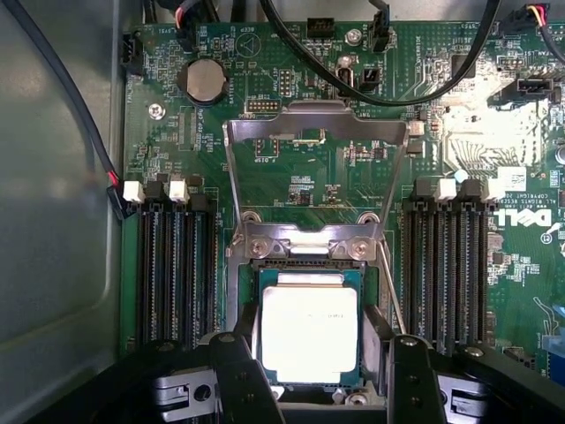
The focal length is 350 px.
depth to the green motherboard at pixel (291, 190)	16.5 cm
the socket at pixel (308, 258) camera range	15.8 cm
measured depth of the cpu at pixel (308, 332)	15.1 cm
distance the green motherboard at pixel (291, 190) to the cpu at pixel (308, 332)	6.5 cm
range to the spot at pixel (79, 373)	14.3 cm
